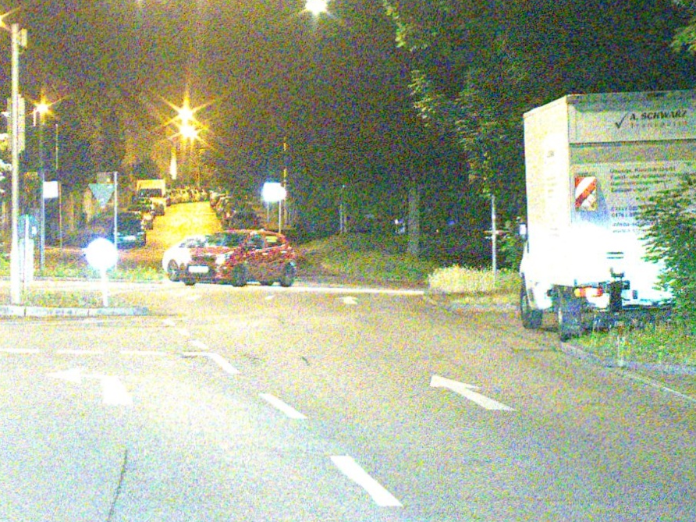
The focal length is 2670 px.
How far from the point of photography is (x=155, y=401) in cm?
2164

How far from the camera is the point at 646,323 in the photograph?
34200 mm

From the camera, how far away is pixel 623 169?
106ft

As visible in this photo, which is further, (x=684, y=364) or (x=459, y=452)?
(x=684, y=364)

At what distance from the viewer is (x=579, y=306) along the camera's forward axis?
34336 mm

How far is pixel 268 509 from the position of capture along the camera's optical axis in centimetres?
1425

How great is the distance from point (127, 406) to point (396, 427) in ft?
8.29

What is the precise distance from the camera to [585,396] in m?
23.9

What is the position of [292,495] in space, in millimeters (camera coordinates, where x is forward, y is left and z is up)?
(15101, 316, -1312)

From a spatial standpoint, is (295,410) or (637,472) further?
(295,410)

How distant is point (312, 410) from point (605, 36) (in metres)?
23.1

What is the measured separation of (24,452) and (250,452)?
4.93 feet

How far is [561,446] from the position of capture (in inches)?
726

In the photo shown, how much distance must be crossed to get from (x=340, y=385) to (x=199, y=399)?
255cm

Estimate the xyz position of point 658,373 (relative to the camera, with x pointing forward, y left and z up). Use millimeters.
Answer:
(26996, -3109, -1122)

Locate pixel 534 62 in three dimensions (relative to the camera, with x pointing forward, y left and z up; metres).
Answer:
(43.32, -3.01, 3.20)

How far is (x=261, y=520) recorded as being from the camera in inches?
541

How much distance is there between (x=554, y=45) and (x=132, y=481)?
28578mm

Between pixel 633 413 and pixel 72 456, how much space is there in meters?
6.33

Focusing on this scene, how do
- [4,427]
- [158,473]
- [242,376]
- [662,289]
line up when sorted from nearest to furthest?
[158,473] < [4,427] < [242,376] < [662,289]

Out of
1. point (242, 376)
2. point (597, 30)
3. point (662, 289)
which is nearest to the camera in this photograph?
point (242, 376)

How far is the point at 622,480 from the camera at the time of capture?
16.2m

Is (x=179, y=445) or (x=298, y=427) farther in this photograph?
(x=298, y=427)
